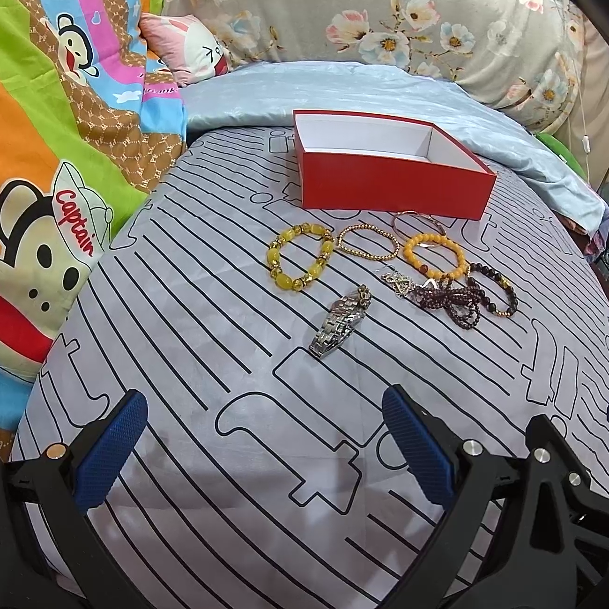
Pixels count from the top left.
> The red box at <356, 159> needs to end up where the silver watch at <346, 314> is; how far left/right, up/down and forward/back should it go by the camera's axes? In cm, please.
left: 2.8, then down: 14.3, then back: 3.6
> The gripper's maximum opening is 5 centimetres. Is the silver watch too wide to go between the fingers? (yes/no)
no
